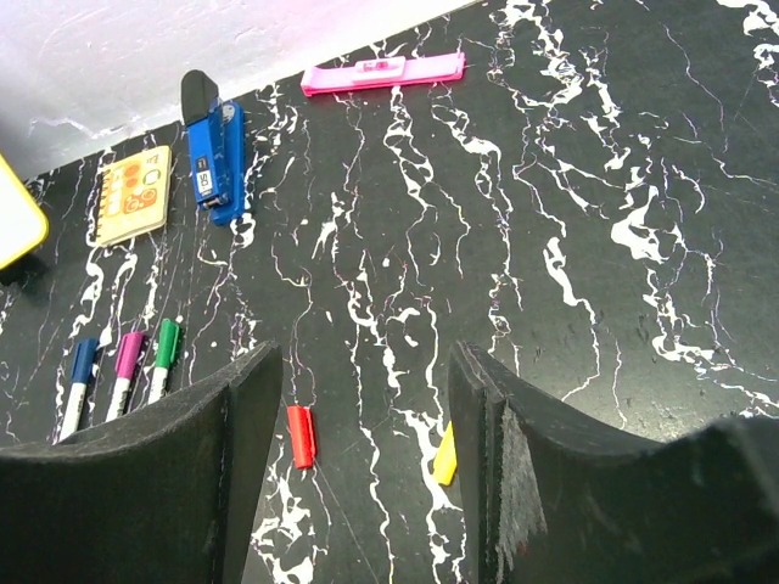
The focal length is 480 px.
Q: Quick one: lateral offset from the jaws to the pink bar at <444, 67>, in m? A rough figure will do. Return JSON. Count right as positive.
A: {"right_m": 0.06}
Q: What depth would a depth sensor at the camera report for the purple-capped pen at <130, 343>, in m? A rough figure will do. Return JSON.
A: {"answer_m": 0.40}
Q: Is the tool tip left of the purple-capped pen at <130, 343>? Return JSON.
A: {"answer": false}
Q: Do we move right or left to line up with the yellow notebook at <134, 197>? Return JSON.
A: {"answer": "left"}
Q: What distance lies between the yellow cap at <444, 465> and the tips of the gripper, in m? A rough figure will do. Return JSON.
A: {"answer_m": 0.16}
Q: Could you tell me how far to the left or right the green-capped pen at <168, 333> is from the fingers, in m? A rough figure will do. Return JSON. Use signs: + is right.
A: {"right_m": -0.17}
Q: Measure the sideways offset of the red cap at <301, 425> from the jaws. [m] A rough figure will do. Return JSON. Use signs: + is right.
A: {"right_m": -0.05}
